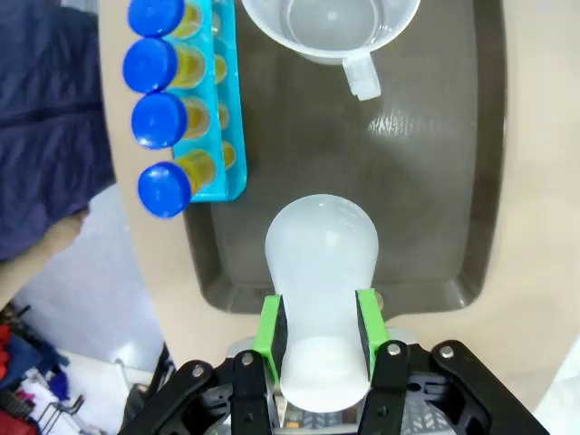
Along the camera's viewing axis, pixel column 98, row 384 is 207 centimetres out.
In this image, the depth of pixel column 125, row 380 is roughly 195 centimetres.
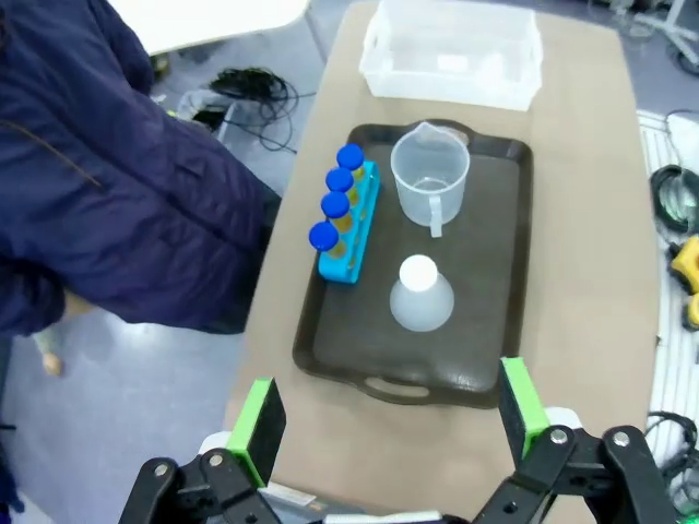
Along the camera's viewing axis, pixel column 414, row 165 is 55 centimetres out.
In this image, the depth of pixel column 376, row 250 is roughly 56 centimetres.
